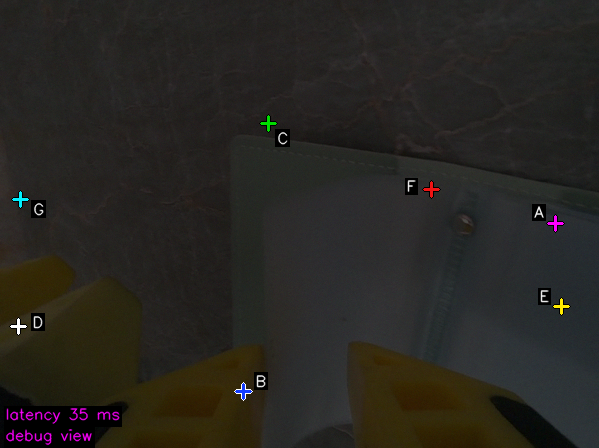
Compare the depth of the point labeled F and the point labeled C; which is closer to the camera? the point labeled F
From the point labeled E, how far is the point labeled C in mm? 114 mm
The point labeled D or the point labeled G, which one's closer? the point labeled D
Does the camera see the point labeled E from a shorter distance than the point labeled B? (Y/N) N
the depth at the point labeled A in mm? 92 mm
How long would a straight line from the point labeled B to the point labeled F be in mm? 76 mm
